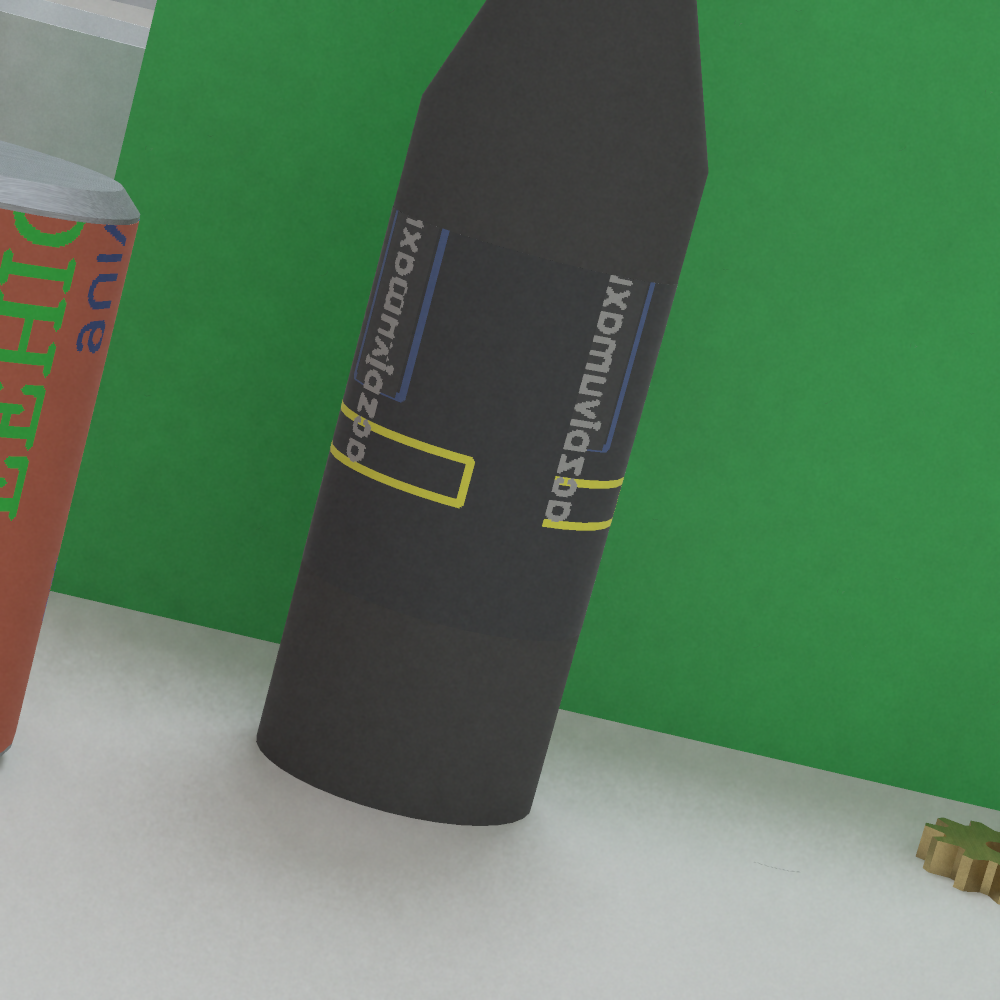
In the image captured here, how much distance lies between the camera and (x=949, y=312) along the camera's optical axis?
0.64m

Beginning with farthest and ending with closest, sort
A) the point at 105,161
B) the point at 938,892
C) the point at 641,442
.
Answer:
1. the point at 105,161
2. the point at 641,442
3. the point at 938,892

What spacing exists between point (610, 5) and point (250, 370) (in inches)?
6.00

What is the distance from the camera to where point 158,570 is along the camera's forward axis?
631mm

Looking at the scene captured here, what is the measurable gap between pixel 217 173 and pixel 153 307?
3.5 centimetres

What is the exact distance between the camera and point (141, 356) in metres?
0.62

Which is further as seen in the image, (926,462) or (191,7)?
(926,462)

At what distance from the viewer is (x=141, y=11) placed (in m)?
4.76

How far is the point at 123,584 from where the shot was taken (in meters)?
0.63

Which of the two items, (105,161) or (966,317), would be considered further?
(105,161)

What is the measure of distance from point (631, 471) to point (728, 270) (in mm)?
53

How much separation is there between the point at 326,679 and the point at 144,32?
62.1cm

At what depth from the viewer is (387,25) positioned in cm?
61.0

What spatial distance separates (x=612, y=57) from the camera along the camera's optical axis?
20.06 inches

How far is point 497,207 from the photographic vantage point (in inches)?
20.08

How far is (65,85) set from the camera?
91.1 centimetres

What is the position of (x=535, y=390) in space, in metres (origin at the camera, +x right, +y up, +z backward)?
(0.007, 0.021, -0.515)

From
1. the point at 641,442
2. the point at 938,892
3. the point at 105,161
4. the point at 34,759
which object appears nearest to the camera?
the point at 34,759

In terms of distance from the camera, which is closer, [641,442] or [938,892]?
[938,892]

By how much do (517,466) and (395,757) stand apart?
6.3cm

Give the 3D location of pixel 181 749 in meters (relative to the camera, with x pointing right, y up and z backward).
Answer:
(-0.064, -0.050, -0.535)

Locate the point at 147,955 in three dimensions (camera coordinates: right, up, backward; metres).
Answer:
(-0.056, -0.073, -0.423)

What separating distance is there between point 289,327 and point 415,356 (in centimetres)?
10.8
